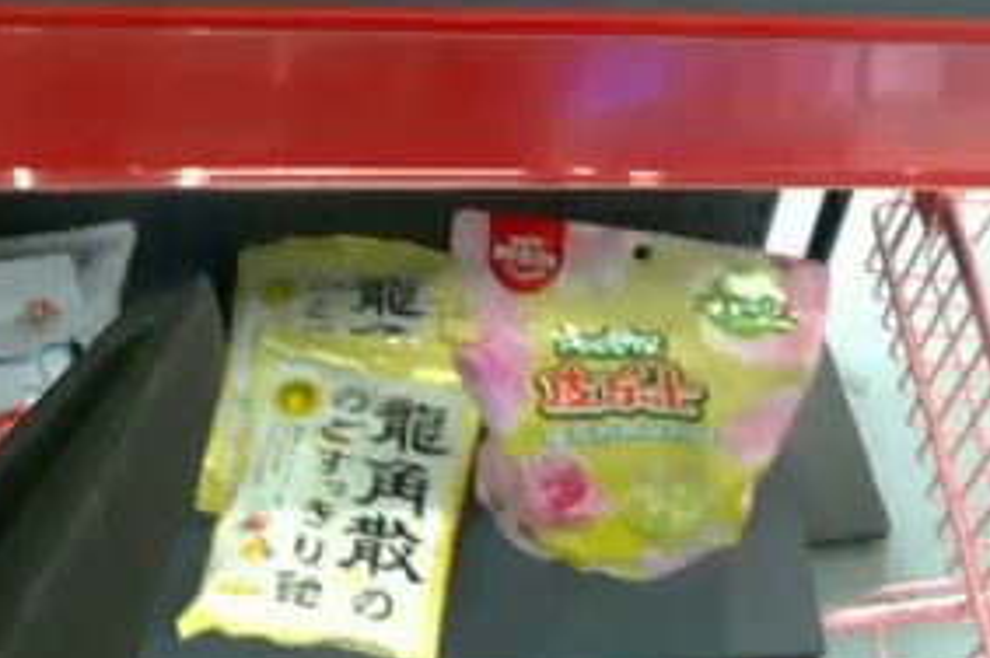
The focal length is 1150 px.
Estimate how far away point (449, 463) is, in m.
0.629
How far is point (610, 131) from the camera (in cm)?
26.5
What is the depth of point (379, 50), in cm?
25.1
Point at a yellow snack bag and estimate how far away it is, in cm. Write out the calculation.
Pixel: (631, 337)
Edges: (466, 380), (787, 428)
Apparent span = √((787 - 466)² + (428 - 380)²) = 325 px
Real span ≈ 15.4 cm
Distance = focal length × real span / apparent span = 1150 × 15.4 / 325 = 54.5 cm
